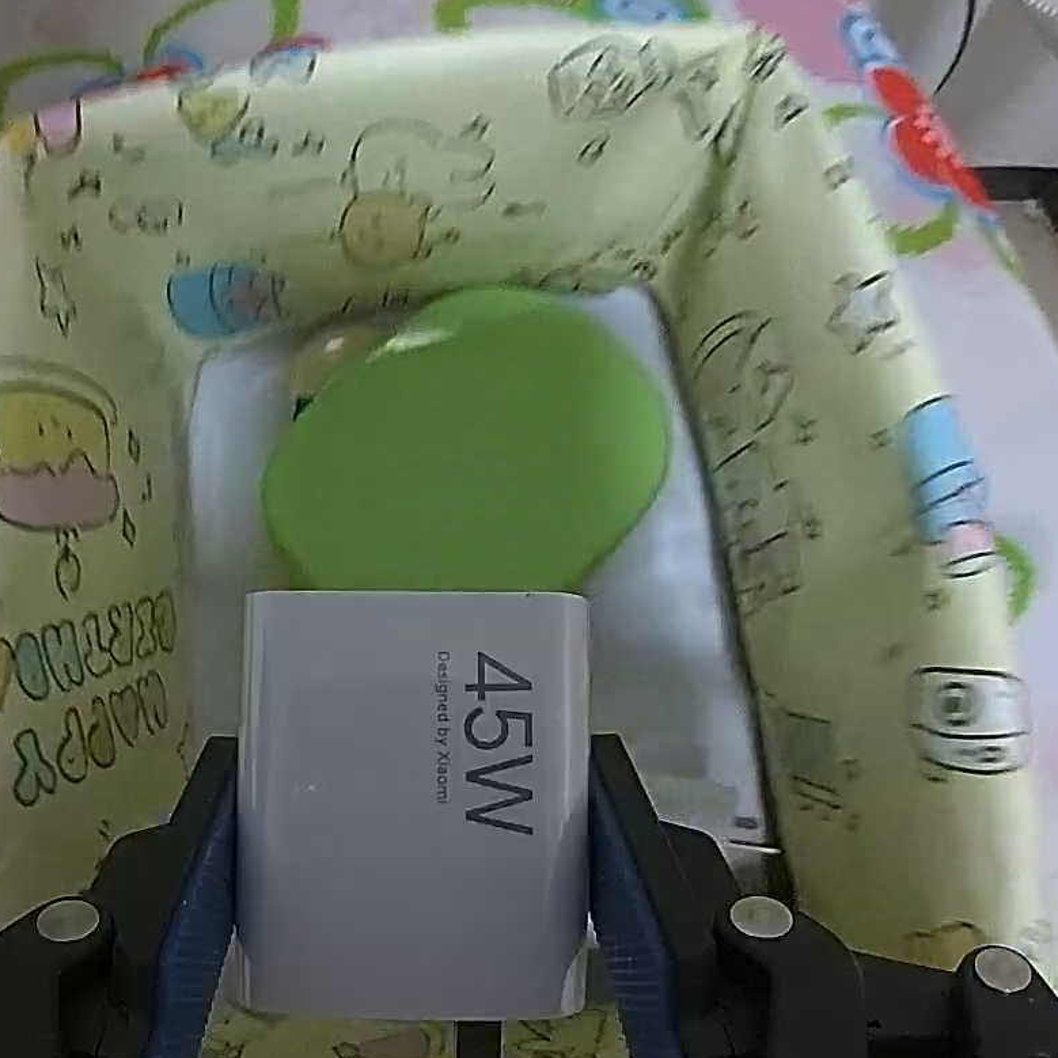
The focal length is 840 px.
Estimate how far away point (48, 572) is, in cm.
13.4
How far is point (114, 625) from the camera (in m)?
0.155
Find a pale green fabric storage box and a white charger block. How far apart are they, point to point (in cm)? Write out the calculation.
Pale green fabric storage box: at (95, 462), depth ≈ 15.3 cm
White charger block: at (414, 801), depth ≈ 9.6 cm
Gap in the image plane ≈ 7.7 cm
Depth gap = 15.3 - 9.6 = 5.7 cm
Straight-line distance = √(gap in the image plane² + depth gap²) = √(7.7² + 5.7²) = 9.6 cm
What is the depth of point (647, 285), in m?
0.202
